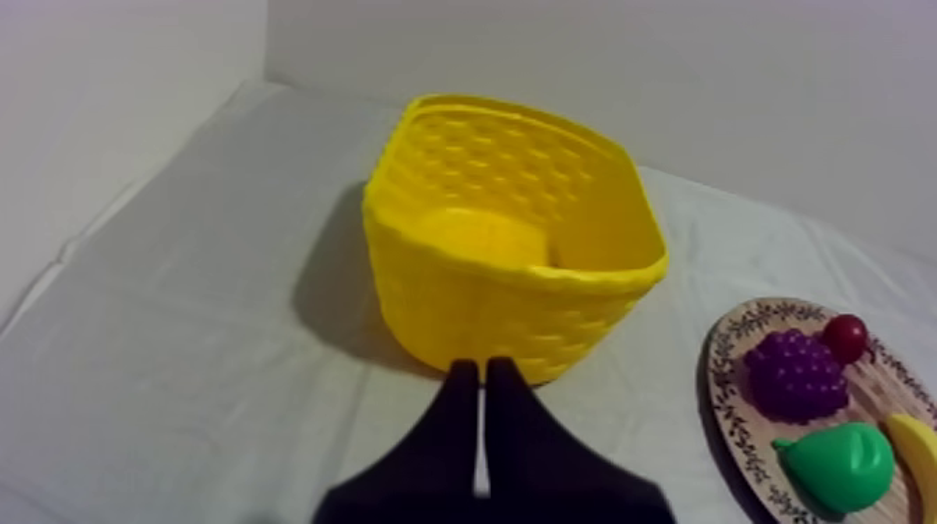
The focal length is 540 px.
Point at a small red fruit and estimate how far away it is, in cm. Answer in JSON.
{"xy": [847, 337], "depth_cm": 42.4}
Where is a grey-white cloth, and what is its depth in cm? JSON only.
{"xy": [181, 349], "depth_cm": 32.9}
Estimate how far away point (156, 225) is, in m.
0.419
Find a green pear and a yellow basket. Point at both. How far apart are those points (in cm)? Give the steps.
Green pear: at (841, 464), depth: about 29.0 cm
Yellow basket: at (460, 300), depth: about 30.0 cm
Offset in the image plane: about 29.0 cm
Depth offset = 30.0 - 29.0 = 1.0 cm
Total distance = sqrt(offset in the image plane^2 + depth offset^2) = sqrt(29.0^2 + 1.0^2) = 29.0 cm
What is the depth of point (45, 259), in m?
0.336
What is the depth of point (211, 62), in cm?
53.3
